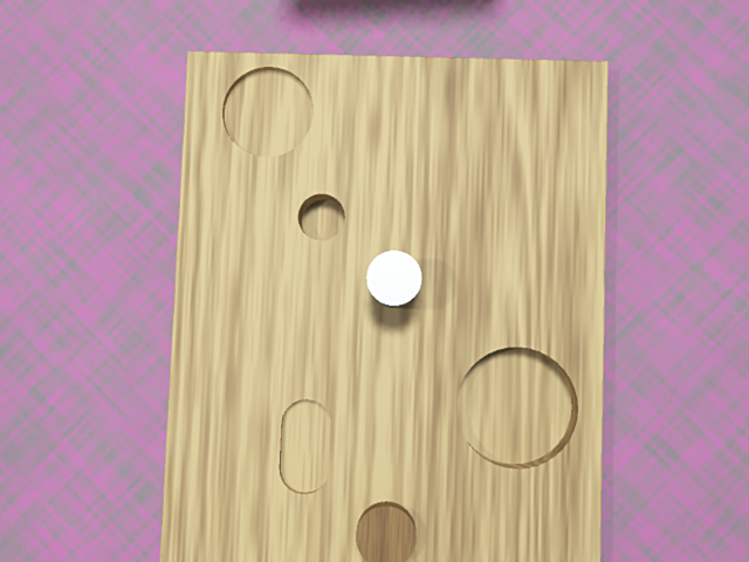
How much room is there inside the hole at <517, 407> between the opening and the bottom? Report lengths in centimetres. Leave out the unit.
1
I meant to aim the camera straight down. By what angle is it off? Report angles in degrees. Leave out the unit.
4
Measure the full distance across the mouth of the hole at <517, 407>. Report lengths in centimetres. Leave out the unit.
4
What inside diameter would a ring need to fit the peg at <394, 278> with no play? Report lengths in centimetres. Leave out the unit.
2
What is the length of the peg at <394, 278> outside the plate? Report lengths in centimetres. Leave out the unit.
3
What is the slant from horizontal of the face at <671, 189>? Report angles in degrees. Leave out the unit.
0
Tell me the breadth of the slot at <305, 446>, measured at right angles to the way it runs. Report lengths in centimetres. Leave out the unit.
2
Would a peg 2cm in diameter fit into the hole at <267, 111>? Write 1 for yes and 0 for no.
1
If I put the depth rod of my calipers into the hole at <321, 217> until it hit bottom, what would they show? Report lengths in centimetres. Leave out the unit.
1
